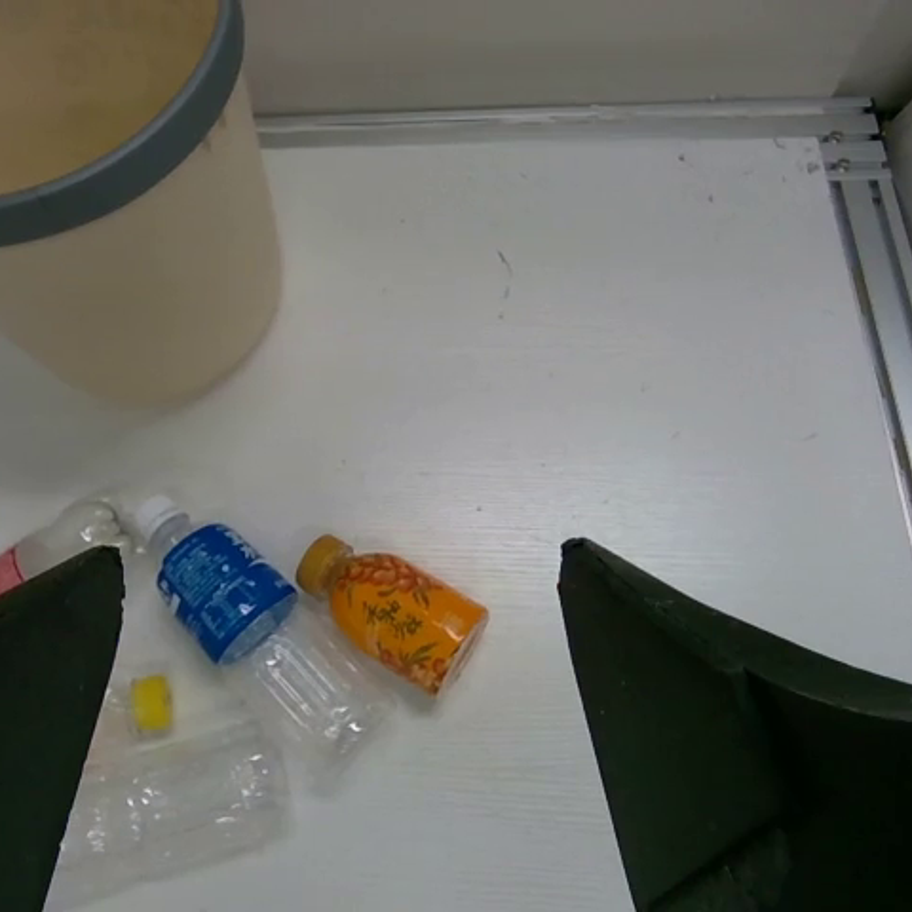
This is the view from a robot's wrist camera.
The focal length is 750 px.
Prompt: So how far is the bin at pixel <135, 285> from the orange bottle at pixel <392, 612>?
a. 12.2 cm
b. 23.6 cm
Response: b

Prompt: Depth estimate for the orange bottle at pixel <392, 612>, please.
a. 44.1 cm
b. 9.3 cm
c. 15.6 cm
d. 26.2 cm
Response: a

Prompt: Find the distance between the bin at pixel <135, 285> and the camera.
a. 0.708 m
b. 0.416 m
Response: b

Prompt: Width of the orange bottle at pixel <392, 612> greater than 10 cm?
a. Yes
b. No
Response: b

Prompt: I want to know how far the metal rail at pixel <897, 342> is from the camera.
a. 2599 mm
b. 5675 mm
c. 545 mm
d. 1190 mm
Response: c

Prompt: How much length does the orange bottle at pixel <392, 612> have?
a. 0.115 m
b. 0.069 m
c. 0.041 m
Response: a

